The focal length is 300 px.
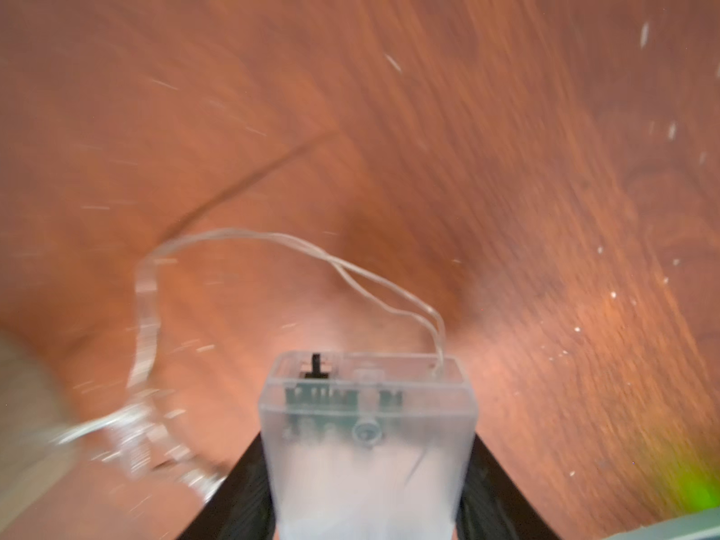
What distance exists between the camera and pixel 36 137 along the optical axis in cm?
13.1

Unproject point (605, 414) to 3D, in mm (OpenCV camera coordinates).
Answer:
(105, 57, 127)

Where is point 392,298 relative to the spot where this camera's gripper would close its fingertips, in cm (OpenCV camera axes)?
(1.1, -3.8, 3.1)

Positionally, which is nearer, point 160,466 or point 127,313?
point 127,313

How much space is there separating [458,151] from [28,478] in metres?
0.244

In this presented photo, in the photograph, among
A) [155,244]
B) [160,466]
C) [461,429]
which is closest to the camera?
[461,429]

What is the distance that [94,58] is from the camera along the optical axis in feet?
0.385

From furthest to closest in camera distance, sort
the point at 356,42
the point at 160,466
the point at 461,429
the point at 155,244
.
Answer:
the point at 160,466
the point at 155,244
the point at 356,42
the point at 461,429

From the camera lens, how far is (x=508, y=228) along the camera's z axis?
11.1 cm

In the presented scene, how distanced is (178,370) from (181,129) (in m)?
0.107

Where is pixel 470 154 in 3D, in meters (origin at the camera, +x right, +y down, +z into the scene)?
(0.039, -0.038, 0.106)

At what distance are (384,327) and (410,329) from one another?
0.011 metres

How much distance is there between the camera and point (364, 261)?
12.4 centimetres

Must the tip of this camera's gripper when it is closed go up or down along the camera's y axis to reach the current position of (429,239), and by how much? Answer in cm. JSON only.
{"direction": "up", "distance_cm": 6.0}

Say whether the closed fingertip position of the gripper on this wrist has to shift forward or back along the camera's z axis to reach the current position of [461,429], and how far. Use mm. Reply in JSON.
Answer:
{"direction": "back", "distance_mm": 26}

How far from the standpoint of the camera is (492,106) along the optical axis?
10.1 cm

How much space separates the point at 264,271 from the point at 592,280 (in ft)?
0.429

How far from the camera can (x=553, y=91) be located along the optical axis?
9.7 centimetres

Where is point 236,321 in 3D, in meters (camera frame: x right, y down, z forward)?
(-0.057, 0.022, 0.142)

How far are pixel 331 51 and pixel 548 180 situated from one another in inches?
3.40

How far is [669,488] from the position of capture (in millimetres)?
133

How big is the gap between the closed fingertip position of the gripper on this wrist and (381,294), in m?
0.051

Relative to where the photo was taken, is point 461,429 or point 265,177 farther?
point 265,177

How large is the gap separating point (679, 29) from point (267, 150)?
13.7 centimetres

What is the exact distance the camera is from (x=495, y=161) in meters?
0.106

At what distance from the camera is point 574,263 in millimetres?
111

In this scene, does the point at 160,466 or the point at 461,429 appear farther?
the point at 160,466
